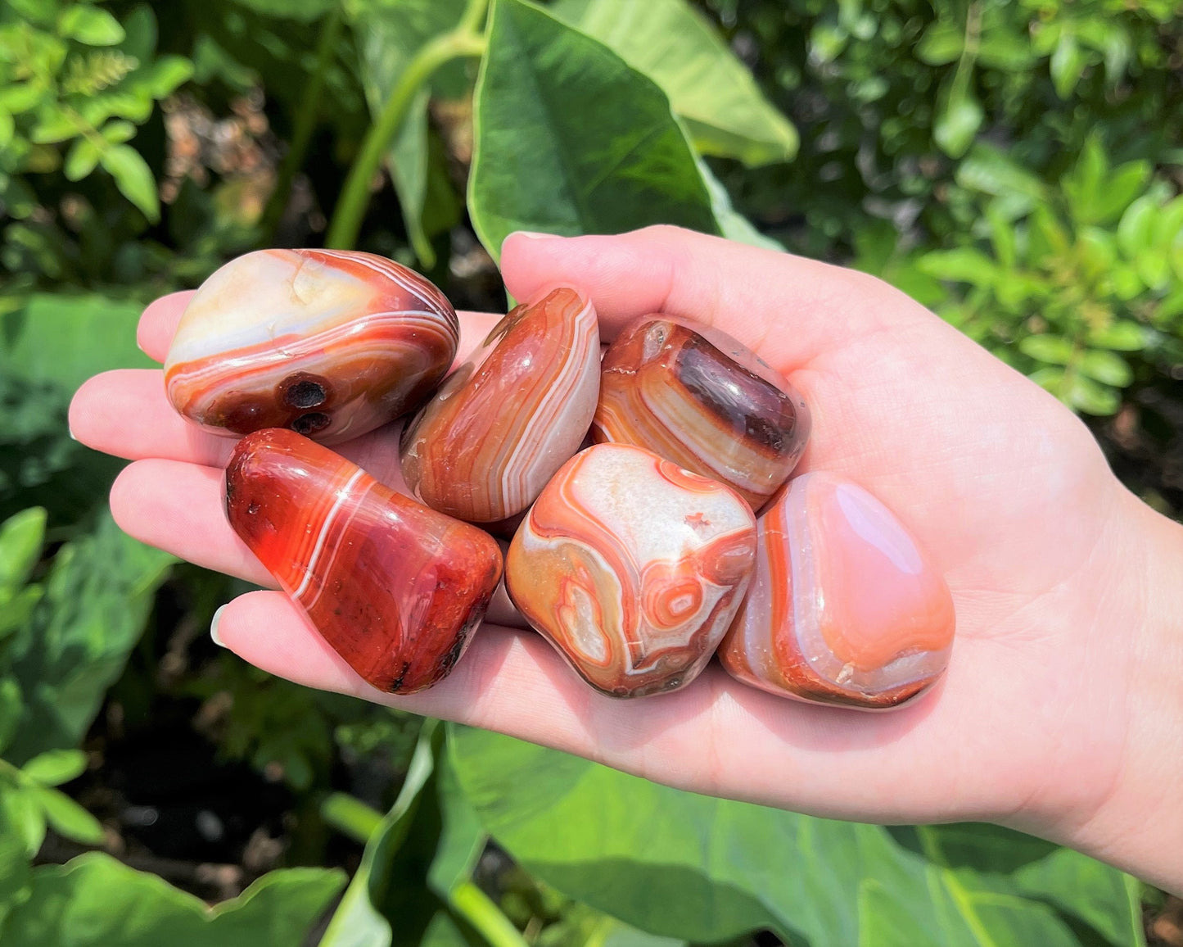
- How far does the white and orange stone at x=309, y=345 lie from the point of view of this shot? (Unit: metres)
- 0.206 m
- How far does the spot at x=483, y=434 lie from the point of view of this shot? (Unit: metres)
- 0.207 m
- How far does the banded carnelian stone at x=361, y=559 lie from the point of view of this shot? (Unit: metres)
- 0.202 m
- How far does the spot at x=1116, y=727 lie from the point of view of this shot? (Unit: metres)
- 0.228 m
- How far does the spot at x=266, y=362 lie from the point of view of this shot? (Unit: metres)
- 0.205 m
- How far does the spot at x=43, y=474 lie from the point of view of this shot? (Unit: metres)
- 0.272 m
